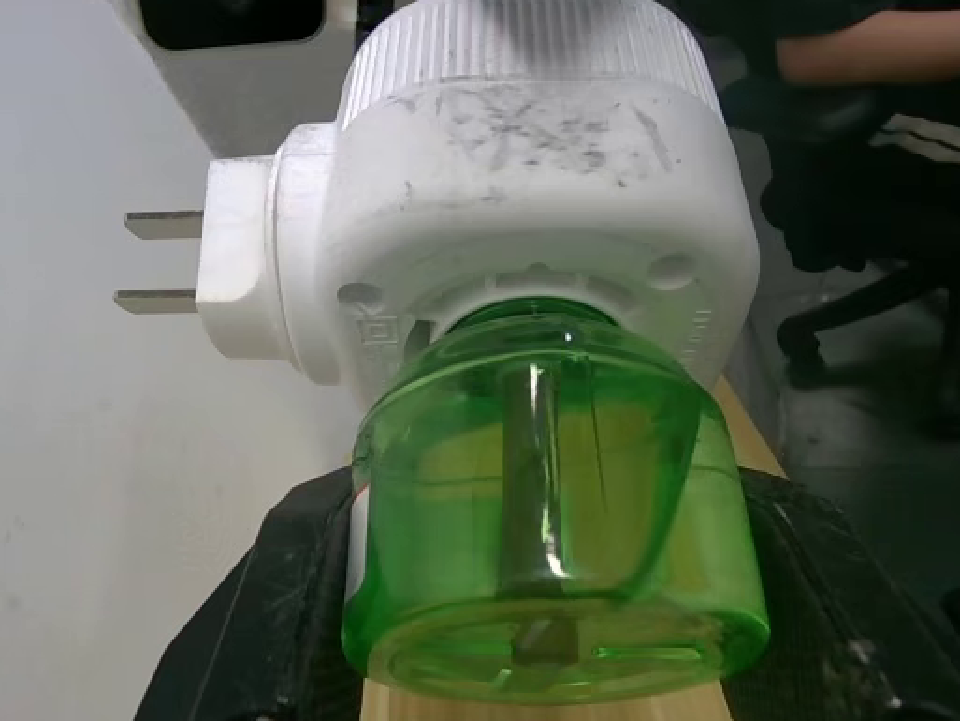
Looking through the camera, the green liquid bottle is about 6.3cm away.
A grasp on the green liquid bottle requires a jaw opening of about 3.8cm.
